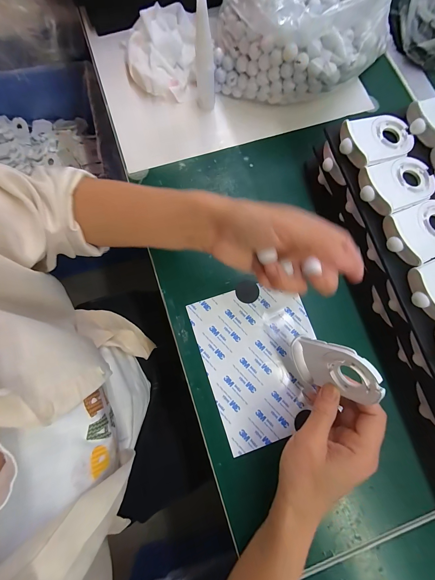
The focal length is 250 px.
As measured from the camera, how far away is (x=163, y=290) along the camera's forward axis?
0.30 meters

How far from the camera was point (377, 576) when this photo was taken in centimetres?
25.1

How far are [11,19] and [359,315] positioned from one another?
113.4 cm

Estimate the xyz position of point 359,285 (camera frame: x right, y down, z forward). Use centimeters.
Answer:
(18.9, -0.5, 32.8)

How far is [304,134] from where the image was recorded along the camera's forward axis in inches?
14.50

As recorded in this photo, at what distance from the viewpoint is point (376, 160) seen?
0.27 meters

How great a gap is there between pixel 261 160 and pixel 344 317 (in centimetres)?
25.5

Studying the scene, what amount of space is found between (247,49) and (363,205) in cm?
24.6

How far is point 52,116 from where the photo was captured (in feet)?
2.69

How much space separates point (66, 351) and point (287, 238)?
0.761 feet

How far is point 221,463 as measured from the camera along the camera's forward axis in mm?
266

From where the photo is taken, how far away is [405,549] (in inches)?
10.16

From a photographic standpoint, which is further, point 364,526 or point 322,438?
point 364,526

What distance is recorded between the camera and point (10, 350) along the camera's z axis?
194mm

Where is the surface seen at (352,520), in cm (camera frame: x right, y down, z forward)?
(14.2, 24.3, 25.9)

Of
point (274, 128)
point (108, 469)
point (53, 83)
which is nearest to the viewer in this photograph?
point (108, 469)

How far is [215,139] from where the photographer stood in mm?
417

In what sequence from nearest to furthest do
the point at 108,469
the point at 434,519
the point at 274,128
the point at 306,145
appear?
the point at 108,469, the point at 434,519, the point at 306,145, the point at 274,128

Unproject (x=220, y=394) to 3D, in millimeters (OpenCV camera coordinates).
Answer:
(3, 119, 280)

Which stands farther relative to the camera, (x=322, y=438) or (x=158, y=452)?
(x=158, y=452)

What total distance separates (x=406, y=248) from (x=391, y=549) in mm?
313

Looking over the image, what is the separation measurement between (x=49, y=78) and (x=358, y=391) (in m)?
1.06

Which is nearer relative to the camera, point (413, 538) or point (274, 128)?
point (413, 538)
